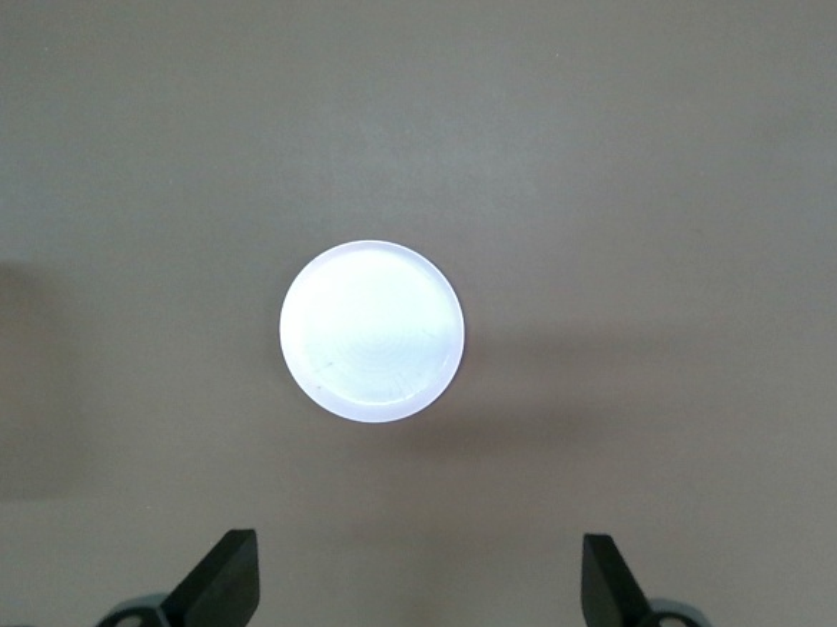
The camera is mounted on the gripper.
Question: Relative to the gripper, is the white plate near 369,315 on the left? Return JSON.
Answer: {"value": true}

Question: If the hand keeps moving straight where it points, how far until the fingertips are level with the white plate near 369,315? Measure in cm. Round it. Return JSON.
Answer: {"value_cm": 40}

